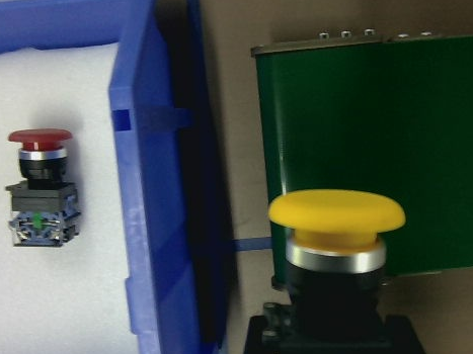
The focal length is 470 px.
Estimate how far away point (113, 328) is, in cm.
35.3
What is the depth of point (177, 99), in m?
0.362
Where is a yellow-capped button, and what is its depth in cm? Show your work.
Position in the image: (333, 220)
Edges: (274, 221), (404, 221)
Apparent span = 404 - 274 = 130 px
True span: about 4.3 cm
Distance = focal length * true span / apparent span = 470 * 4.3 / 130 = 15.5 cm
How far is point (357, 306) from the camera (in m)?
0.139
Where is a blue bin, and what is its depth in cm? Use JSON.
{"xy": [95, 1], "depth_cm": 28.9}
